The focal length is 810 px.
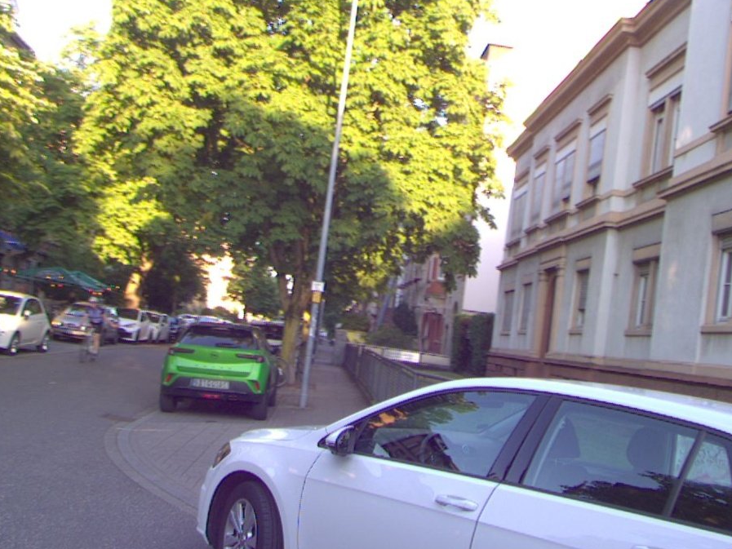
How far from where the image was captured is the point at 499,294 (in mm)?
33916

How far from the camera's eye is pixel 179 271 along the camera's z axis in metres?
53.8

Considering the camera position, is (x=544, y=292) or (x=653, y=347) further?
(x=544, y=292)

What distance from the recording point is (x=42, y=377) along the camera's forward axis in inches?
640

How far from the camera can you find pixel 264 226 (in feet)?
63.2

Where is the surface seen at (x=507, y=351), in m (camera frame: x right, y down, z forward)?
(5.16, 2.74, 29.47)

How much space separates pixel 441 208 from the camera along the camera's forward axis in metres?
17.9

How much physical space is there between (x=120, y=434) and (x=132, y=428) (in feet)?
2.32

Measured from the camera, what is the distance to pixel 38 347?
21650mm

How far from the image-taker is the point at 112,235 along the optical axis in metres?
34.4

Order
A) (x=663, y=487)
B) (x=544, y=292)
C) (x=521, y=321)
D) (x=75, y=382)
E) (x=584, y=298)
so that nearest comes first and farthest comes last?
(x=663, y=487) < (x=75, y=382) < (x=584, y=298) < (x=544, y=292) < (x=521, y=321)

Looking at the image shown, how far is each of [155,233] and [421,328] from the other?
2729 cm

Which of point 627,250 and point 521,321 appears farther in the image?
point 521,321

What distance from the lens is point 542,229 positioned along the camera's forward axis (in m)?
27.2

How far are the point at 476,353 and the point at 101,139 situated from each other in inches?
820

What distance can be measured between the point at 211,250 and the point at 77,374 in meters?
20.2

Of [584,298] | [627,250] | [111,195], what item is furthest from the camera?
[111,195]

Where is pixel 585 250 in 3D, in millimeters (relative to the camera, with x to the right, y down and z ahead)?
(6021, -614, 22211)

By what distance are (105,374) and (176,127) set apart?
5877mm

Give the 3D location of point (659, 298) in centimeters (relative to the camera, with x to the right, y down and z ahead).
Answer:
(585, 47, 1613)

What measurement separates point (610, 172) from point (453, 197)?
222 inches

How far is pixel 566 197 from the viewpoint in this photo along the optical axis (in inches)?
977

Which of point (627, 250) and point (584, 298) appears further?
point (584, 298)
